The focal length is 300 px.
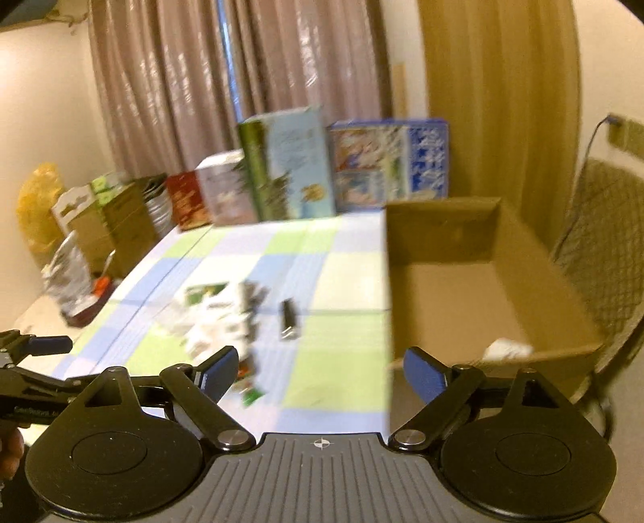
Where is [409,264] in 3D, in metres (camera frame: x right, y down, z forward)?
(0.166, -0.026, 0.547)

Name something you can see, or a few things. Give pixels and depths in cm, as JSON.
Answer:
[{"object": "cardboard box", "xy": [463, 278], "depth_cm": 49.5}]

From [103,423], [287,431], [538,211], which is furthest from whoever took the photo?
[538,211]

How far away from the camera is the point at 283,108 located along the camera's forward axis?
4.646 feet

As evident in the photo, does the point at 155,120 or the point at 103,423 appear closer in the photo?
the point at 103,423

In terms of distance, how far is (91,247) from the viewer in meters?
1.121

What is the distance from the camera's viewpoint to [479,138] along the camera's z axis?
67.0 centimetres

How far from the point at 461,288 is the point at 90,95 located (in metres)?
2.448

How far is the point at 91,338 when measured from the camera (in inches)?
19.17

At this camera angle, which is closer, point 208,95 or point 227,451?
point 227,451

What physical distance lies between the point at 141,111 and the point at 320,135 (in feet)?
5.241

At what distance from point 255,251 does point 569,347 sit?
61.5 centimetres

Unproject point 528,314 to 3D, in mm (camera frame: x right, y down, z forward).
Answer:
(300, 51, 359)

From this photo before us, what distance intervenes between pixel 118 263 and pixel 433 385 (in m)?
1.468

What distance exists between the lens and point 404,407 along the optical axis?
25.7 cm

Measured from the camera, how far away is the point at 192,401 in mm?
70

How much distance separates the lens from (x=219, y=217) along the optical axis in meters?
0.781

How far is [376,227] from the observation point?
2.242 feet
